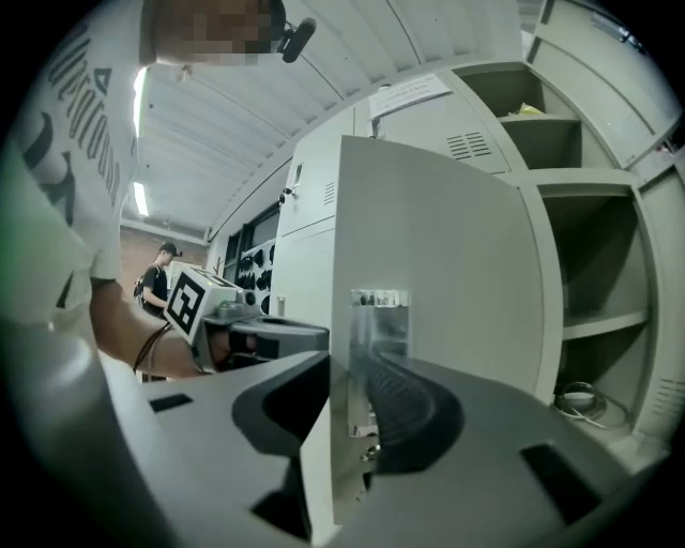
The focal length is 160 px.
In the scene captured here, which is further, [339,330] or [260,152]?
[260,152]

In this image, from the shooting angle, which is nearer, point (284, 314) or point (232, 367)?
point (232, 367)

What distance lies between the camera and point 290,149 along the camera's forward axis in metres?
1.469

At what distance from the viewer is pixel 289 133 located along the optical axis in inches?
54.16

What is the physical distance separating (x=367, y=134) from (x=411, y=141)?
0.134 metres

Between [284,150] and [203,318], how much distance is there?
2110 millimetres

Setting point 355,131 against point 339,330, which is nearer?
point 339,330

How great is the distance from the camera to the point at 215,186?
6.630ft

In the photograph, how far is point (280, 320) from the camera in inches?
7.31

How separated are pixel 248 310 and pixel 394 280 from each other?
0.174 m

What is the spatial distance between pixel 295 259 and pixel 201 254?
4.772 metres

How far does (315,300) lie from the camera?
0.343m

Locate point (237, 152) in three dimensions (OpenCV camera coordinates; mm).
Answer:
(-1393, -1485, 1496)

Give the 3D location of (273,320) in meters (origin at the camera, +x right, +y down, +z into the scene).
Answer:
(-0.093, 0.060, 0.183)

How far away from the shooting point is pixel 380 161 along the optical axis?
0.125 metres

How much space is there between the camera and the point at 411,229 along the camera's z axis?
0.118 metres

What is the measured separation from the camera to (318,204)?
1.280ft

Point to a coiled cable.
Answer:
[578, 398]
